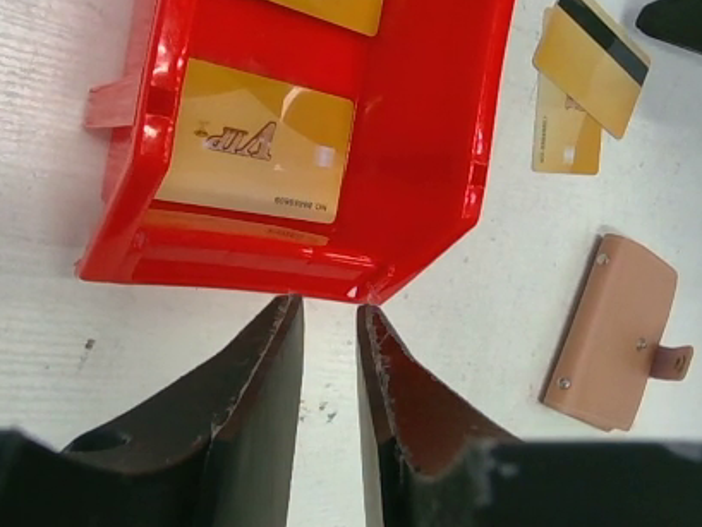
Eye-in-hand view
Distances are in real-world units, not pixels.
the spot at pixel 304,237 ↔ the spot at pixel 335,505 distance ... 14.0cm
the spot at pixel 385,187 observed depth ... 26.9cm
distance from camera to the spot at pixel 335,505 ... 32.0cm
